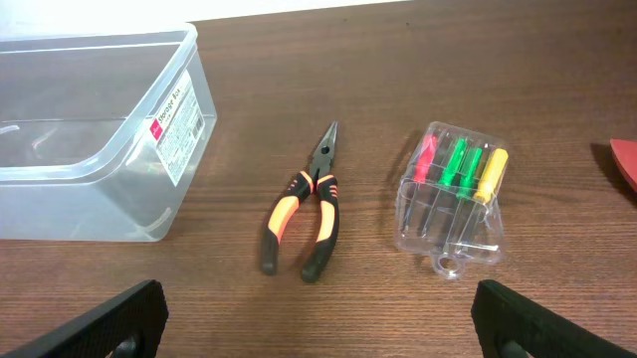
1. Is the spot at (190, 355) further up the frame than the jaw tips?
No.
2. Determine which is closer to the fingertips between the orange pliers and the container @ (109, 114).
The orange pliers.
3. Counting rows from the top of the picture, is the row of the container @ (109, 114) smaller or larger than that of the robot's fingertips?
Smaller.
